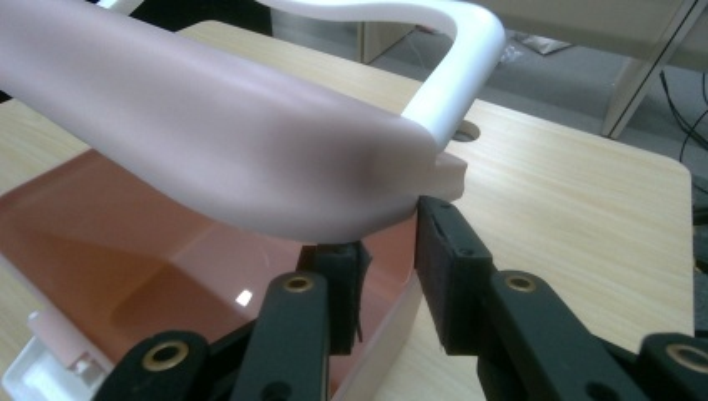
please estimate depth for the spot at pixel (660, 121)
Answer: 129.1cm
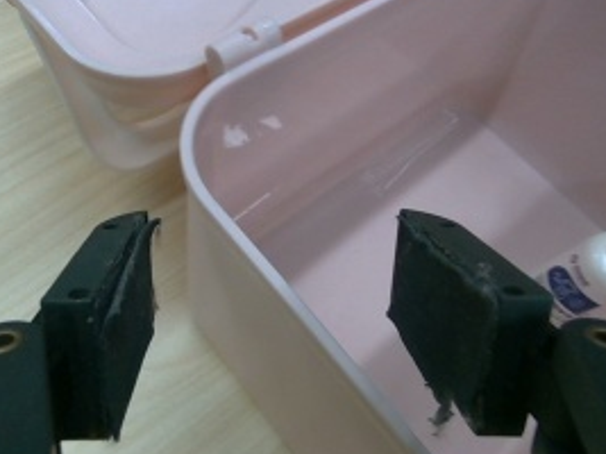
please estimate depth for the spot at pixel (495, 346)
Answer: 7.5cm
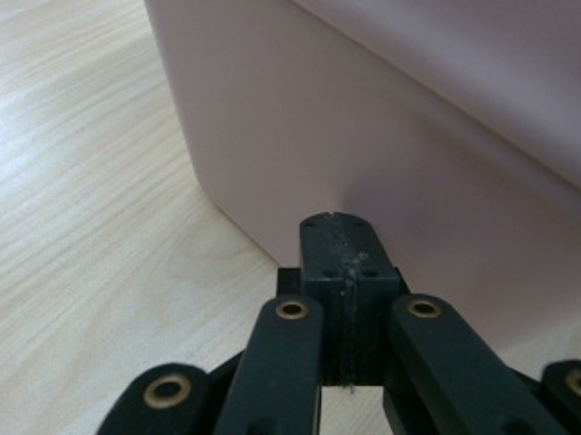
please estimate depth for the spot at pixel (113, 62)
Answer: 24.8cm
